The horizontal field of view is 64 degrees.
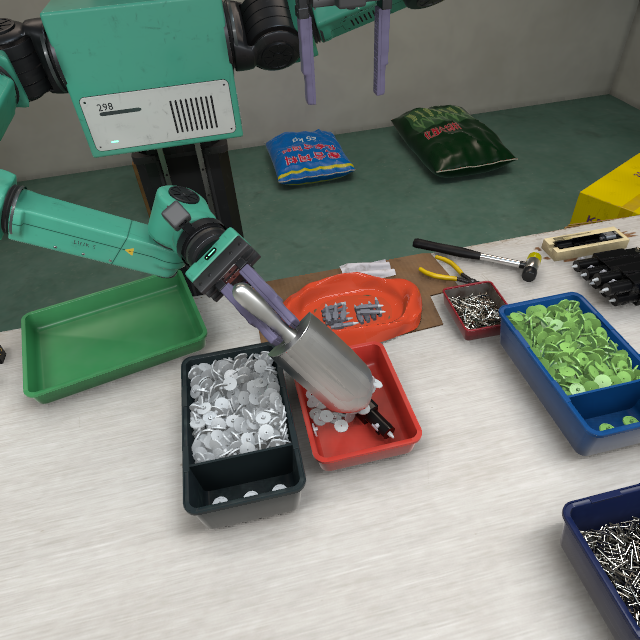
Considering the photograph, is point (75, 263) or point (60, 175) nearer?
point (75, 263)

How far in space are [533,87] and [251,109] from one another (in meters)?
1.818

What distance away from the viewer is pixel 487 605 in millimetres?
516

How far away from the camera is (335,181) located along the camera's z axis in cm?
272.7

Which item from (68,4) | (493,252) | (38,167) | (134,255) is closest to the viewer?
(134,255)

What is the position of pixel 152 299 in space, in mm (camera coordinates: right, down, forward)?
(-298, -36, 901)

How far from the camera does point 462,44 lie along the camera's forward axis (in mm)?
2984

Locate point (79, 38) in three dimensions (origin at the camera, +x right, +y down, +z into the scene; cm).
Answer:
(-34.0, -39.8, 71.8)

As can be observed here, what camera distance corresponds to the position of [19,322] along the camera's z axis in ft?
6.618

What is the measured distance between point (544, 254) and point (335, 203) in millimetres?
1718

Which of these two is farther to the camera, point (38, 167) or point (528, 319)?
point (38, 167)

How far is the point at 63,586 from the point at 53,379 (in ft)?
1.061

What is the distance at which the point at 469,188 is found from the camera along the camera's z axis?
2595 millimetres

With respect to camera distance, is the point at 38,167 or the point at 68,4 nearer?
the point at 68,4

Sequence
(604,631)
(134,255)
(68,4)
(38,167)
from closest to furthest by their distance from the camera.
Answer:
(604,631)
(134,255)
(68,4)
(38,167)

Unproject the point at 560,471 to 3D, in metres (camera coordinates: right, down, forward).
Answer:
(0.294, 0.185, 0.619)

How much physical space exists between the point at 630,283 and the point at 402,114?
254.1 centimetres

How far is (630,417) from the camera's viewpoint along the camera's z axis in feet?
2.177

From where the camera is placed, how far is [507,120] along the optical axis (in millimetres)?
3188

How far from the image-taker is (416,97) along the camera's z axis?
123.32 inches

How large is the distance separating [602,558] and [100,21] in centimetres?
91.8

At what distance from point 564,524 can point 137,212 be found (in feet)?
8.232

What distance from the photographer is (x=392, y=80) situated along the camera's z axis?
3031 millimetres
